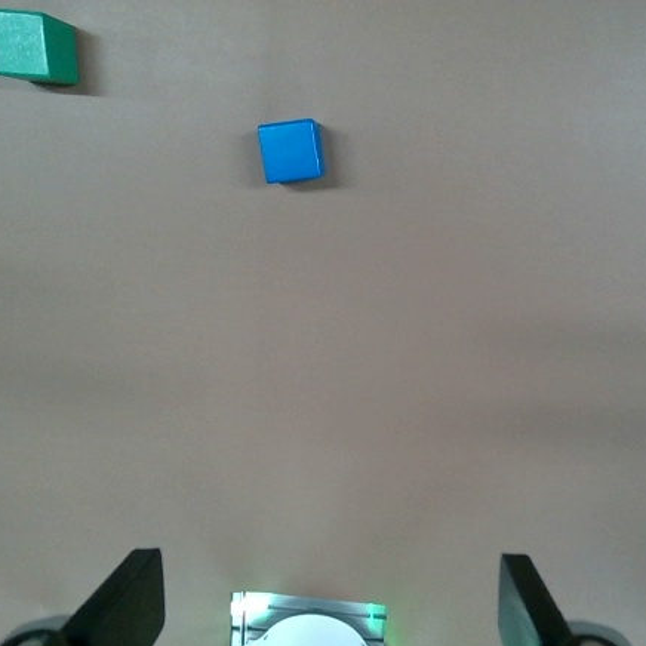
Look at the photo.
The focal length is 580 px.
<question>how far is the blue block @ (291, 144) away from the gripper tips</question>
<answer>16.9 inches</answer>
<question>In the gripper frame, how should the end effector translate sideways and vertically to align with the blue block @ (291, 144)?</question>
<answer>left: 2.4 inches and up: 8.2 inches</answer>
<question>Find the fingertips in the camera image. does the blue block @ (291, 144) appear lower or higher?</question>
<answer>higher</answer>
